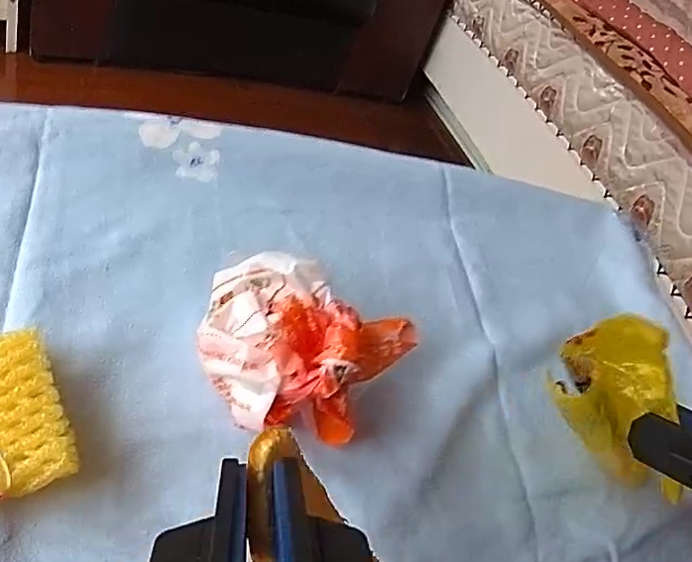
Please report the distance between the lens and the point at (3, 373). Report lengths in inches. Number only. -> 6.6
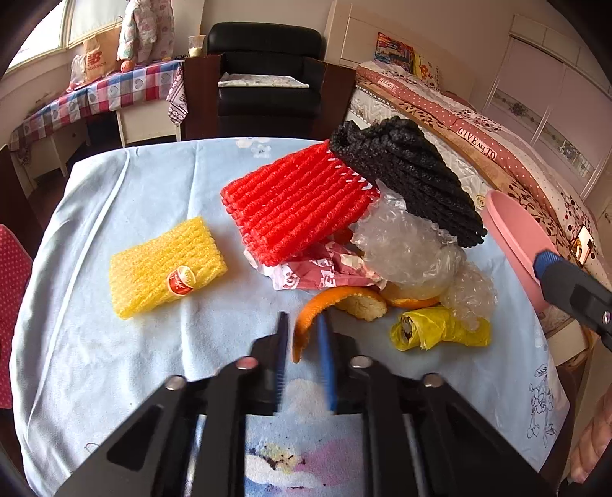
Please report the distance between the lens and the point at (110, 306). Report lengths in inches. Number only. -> 4.6
